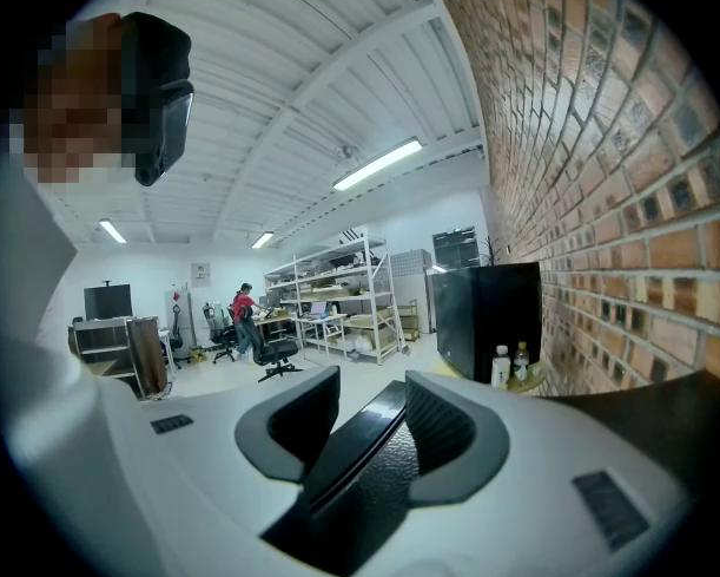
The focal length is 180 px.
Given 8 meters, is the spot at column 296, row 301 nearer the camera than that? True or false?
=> true
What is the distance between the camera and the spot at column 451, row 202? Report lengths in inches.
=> 124.0 inches
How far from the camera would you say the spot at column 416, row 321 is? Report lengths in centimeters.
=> 355.2 centimeters
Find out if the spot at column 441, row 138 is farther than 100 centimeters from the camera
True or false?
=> true
